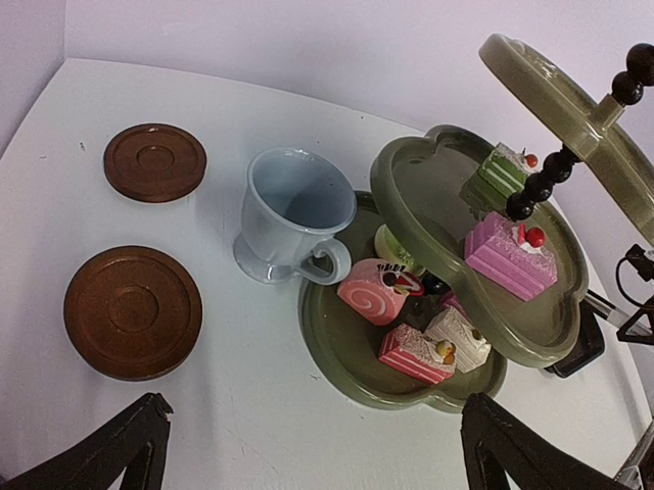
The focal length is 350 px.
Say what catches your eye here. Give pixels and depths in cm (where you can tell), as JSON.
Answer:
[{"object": "pale cup", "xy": [292, 213]}, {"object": "pink slice", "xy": [510, 255], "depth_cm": 20.9}, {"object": "pink roll", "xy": [374, 293], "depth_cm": 30.1}, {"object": "stand", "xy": [430, 183], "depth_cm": 26.4}]

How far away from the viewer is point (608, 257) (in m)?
0.665

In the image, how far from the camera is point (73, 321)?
0.203m

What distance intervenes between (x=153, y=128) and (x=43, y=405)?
0.970ft

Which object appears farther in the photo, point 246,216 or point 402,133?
point 402,133

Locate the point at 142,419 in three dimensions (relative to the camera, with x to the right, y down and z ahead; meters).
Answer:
(-0.047, 0.049, 0.077)

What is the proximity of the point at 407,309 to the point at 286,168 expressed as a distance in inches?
7.27

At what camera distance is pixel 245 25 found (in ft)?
1.407

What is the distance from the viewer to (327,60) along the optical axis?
50.2 centimetres

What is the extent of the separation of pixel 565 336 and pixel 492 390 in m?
0.134

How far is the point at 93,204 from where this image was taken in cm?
27.5

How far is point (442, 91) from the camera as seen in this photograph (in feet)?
1.890

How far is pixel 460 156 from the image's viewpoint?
0.311m

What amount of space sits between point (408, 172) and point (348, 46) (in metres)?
0.336

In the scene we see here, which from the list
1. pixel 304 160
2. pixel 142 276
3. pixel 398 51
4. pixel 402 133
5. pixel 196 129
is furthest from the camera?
pixel 402 133

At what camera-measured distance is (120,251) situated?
251 millimetres

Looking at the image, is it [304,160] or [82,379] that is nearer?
[82,379]

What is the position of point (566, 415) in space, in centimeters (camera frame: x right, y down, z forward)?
(34.8, 24.8, 35.1)
